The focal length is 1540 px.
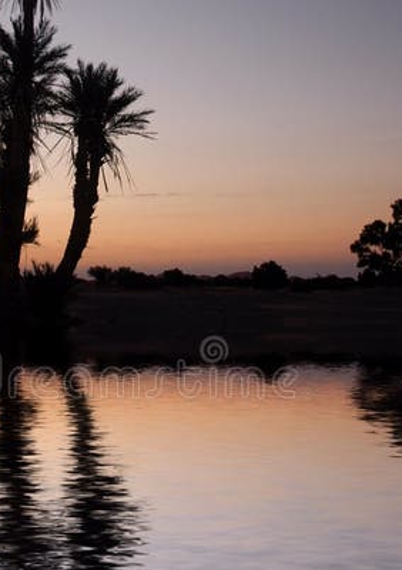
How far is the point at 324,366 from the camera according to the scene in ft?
117

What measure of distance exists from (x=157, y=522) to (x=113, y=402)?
12302mm

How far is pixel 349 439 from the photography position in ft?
63.9

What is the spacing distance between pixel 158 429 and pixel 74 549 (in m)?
9.13

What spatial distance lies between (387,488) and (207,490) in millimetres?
1760

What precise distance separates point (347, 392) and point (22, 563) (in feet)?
56.1

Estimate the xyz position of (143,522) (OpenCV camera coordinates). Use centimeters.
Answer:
(-49, 201, 1295)

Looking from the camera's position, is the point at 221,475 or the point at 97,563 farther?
the point at 221,475

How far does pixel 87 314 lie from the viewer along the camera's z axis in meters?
62.1

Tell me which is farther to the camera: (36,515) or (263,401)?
(263,401)

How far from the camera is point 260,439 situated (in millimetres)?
19575

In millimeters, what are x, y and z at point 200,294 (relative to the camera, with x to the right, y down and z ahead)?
(-37, 450, 73504)

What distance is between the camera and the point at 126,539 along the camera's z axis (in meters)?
12.0

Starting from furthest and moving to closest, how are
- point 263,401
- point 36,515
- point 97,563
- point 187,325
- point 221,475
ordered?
point 187,325 → point 263,401 → point 221,475 → point 36,515 → point 97,563

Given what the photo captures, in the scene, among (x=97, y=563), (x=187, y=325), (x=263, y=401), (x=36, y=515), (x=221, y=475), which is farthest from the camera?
(x=187, y=325)

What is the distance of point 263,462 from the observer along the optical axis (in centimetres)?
1722

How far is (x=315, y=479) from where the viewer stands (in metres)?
15.8

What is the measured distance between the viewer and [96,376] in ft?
104

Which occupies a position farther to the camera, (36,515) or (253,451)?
(253,451)

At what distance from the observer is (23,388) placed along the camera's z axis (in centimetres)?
2823

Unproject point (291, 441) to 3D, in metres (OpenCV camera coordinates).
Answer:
(1.14, 1.97, 19.42)

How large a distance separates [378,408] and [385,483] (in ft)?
29.1

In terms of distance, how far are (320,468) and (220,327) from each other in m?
42.3
